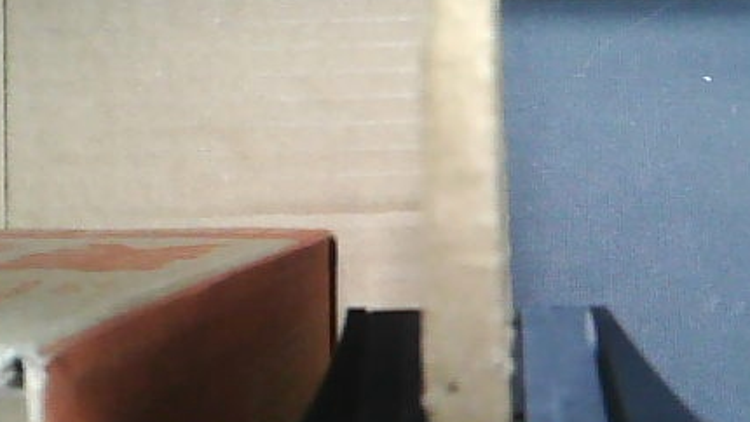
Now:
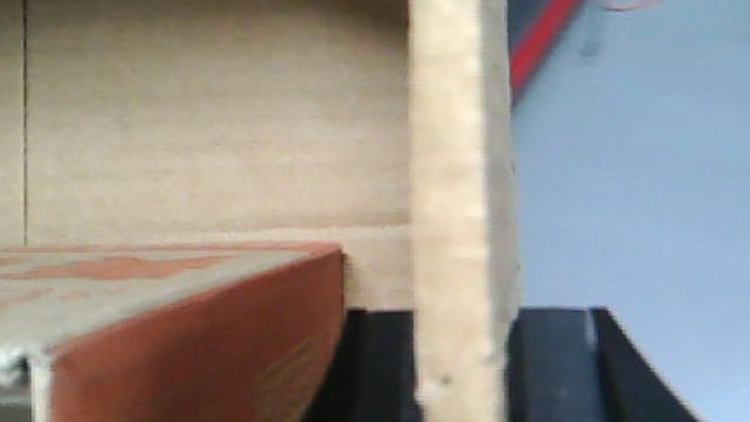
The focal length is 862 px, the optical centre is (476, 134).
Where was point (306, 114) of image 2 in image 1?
[293, 97]
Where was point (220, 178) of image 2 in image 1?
[207, 163]
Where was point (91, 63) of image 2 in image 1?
[73, 46]
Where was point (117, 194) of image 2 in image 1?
[102, 179]
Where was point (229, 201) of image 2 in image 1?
[216, 186]
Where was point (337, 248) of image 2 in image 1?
[325, 236]
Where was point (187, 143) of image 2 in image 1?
[172, 127]
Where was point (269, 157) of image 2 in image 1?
[256, 142]
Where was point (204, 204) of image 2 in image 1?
[191, 189]
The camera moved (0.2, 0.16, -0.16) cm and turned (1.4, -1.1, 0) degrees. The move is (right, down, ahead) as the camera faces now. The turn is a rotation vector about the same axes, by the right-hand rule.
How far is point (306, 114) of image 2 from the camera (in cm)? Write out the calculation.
Match in image 1: (293, 97)
Lens distortion: small
Corrected for the turn = (293, 97) rotated by (-1.4, 1.1, 0) degrees = (310, 118)
Shift in x = 310 - 306 = 4 px, too small to triangulate
Estimated depth ≈ 26.6 cm
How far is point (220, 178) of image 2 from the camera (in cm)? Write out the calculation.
Match in image 1: (207, 163)
Lens distortion: small
Corrected for the turn = (207, 163) rotated by (-1.4, 1.1, 0) degrees = (225, 184)
Shift in y = 184 - 178 = 6 px, too small to triangulate
Estimated depth ≈ 26.7 cm
